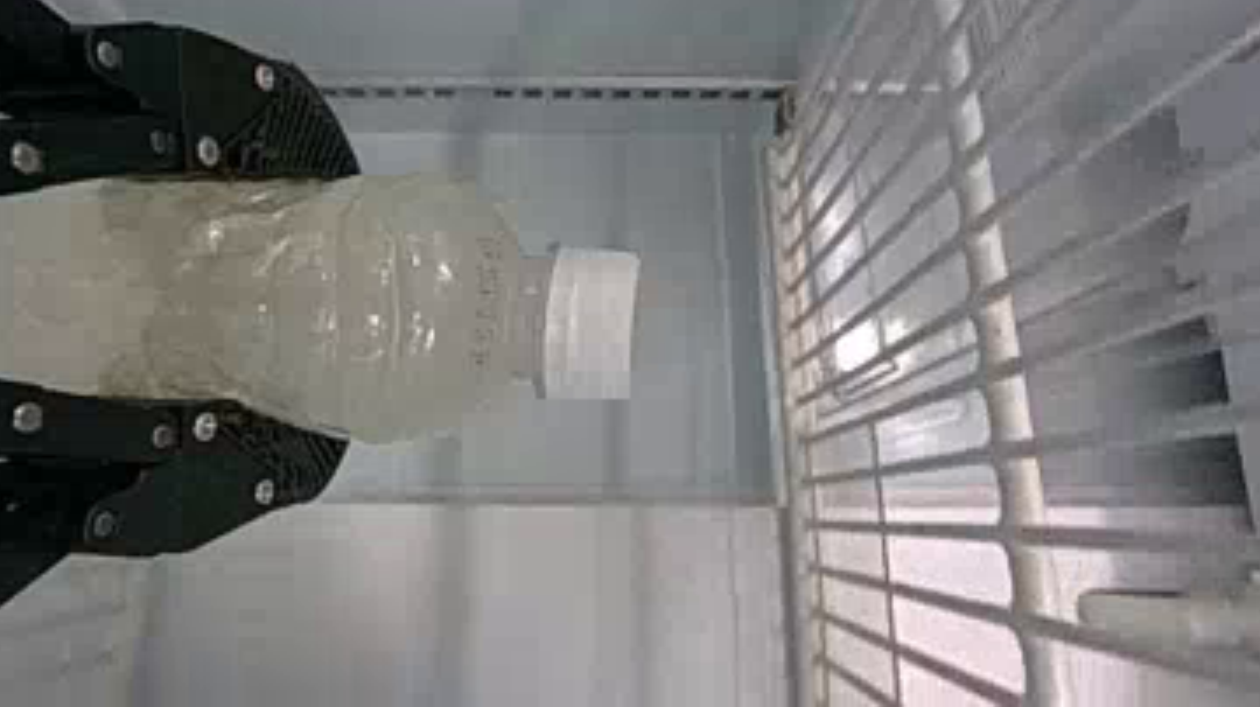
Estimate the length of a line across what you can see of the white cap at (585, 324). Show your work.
Physical size: about 1.6 cm
Edge pixels: (548, 321), (631, 328)
Size in the image = sqrt((631 - 548)^2 + (328 - 321)^2) = 83 px
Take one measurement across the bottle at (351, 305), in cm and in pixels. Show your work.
Physical size: about 8.4 cm
Edge pixels: (155, 292), (630, 325)
Size in the image = sqrt((630 - 155)^2 + (325 - 292)^2) = 476 px
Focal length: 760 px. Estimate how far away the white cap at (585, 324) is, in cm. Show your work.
Depth = focal length * physical size / size in the image = 760 * 1.6 / 83 = 14.7 cm
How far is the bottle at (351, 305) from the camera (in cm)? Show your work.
Depth = focal length * physical size / size in the image = 760 * 8.4 / 476 = 13.4 cm
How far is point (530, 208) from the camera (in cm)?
38.1
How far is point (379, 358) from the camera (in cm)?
13.4
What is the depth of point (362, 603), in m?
0.313
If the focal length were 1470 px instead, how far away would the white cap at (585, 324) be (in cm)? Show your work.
Depth = focal length * physical size / size in the image = 1470 * 1.6 / 83 = 28.3 cm
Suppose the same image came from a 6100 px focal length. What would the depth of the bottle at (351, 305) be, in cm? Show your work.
Depth = focal length * physical size / size in the image = 6100 * 8.4 / 476 = 107.6 cm
